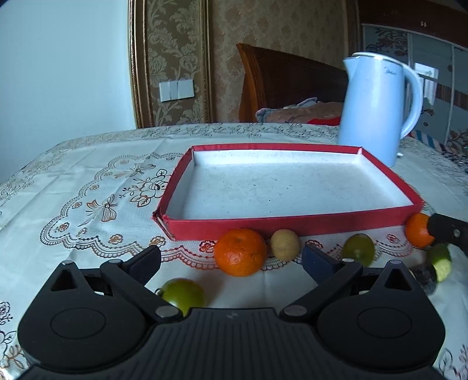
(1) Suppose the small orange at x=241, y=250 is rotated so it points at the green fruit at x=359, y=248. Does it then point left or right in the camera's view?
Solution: Right
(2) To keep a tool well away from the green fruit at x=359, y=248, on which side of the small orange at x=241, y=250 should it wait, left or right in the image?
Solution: Left
